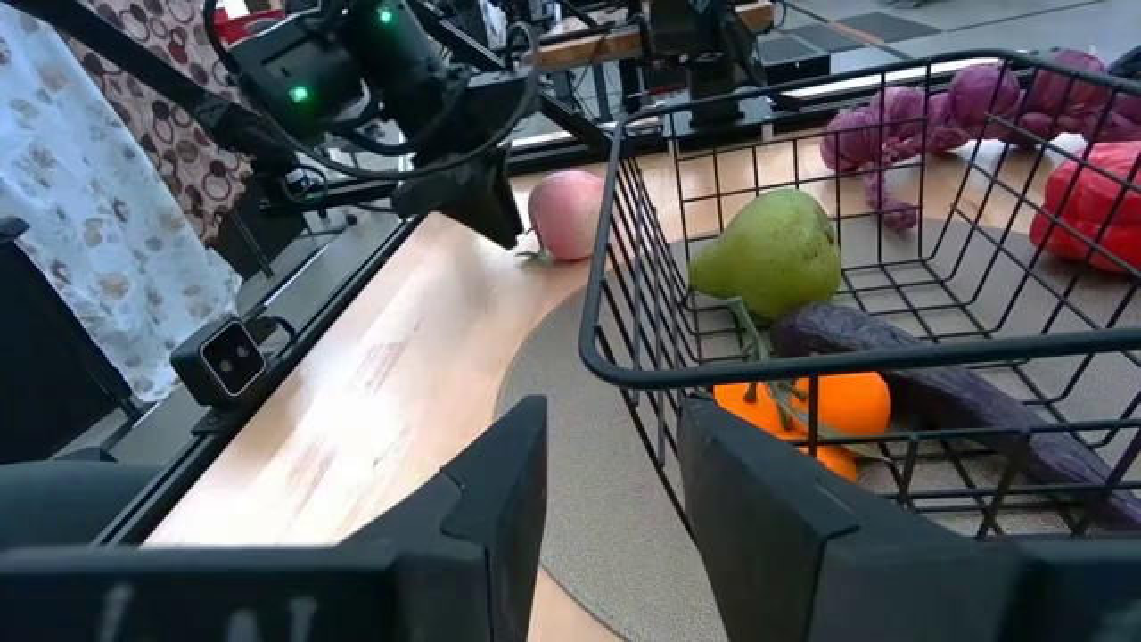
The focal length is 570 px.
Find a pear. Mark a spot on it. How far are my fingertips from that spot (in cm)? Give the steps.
Where the fingertips would meet: at (623, 417), depth ~ 10.9 cm
Pear: at (771, 261), depth ~ 32.9 cm
Forward = object depth - fingertip depth = 32.9 - 10.9 = 22.0 cm
Right of the fingertips ~ 10.7 cm
Down from the fingertips ~ -5.2 cm
Total distance = sqrt(forward**2 + right**2 + down**2) = sqrt(22.0**2 + 10.7**2 + (-5.2)**2) = 25.0 cm
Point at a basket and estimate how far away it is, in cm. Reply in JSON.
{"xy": [1017, 314], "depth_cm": 32.0}
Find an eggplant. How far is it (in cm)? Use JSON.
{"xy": [949, 395], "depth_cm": 23.8}
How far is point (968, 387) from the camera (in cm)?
23.8
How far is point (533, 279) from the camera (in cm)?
49.3
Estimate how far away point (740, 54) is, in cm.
62.1
